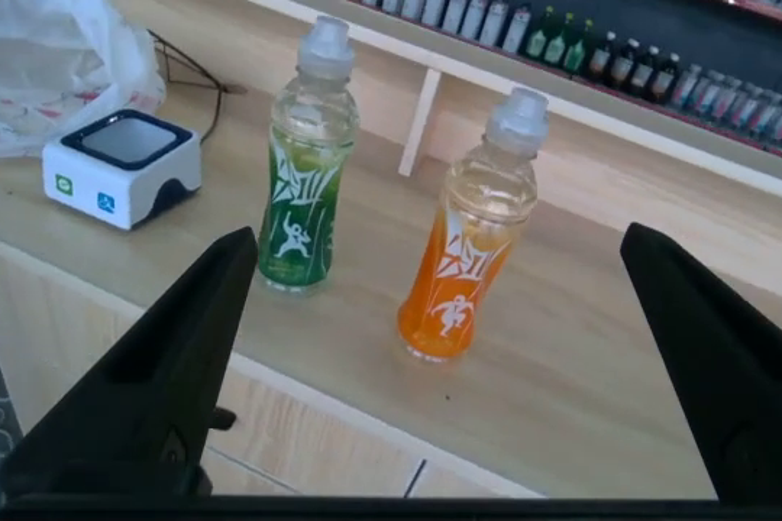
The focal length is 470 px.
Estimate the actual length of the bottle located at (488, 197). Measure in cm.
22.6 cm

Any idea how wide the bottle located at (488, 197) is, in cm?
5.8 cm

